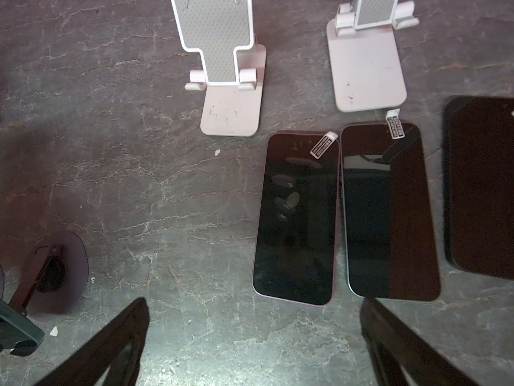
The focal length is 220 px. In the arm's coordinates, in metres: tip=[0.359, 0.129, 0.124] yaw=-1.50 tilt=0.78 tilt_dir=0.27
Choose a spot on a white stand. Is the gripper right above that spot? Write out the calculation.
White stand: pixel (365, 62)
Where the gripper would land: (273, 286)
Offset right in the image ≈ 0.101 m
Offset up in the image ≈ 0.208 m
Image right, in the arm's axes = (cos(yaw), sin(yaw)) = (cos(-1.50), sin(-1.50)) = (0.071, -0.997)
Image up, in the arm's axes = (-sin(yaw), cos(yaw)) = (0.997, 0.071)
Move = offset right × image right + offset up × image up = 0.101 × (0.071, -0.997) + 0.208 × (0.997, 0.071) = (0.215, -0.086) m
Goal = tip + move = (0.359, 0.129) + (0.215, -0.086) = (0.574, 0.043) m
Length of the move = √(0.215² + (-0.086)²) = 0.232 m
Lined up (within 0.02 m)? 0.232 ≥ 0.02, so no
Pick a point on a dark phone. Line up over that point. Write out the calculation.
Dark phone: pixel (296, 234)
Where the gripper would land: (273, 286)
Offset right in the image ≈ 0.022 m
Offset up in the image ≈ 0.044 m
Image right, in the arm's axes = (cos(yaw), sin(yaw)) = (cos(-1.50), sin(-1.50)) = (0.071, -0.997)
Image up, in the arm's axes = (-sin(yaw), cos(yaw)) = (0.997, 0.071)
Move = offset right × image right + offset up × image up = 0.022 × (0.071, -0.997) + 0.044 × (0.997, 0.071) = (0.045, -0.019) m
Goal = tip + move = (0.359, 0.129) + (0.045, -0.019) = (0.404, 0.110) m
Length of the move = √(0.045² + (-0.019)²) = 0.049 m
Already lined up (within 0.02 m)? 0.049 ≥ 0.02, so no
